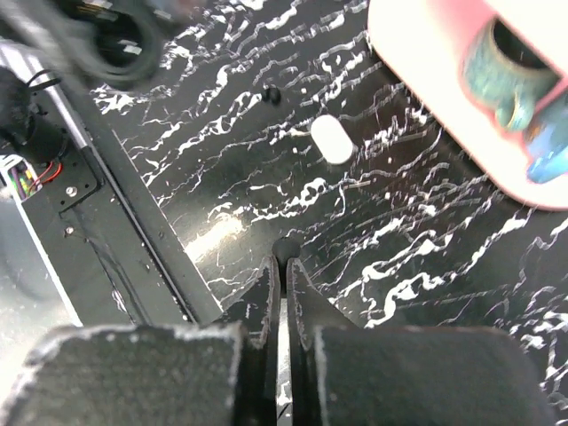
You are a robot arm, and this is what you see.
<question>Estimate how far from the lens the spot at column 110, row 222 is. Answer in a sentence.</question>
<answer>It's roughly 47.5 cm from the lens.</answer>
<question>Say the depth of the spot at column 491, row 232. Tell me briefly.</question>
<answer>Around 42.7 cm.</answer>
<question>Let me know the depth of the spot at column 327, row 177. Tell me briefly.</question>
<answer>46.1 cm or so.</answer>
